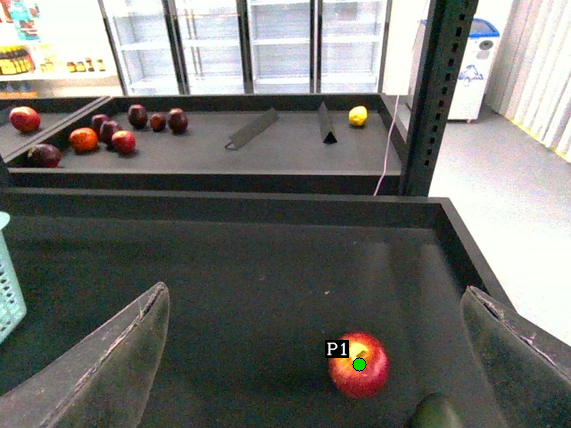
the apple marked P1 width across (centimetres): 8
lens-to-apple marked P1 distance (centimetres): 46
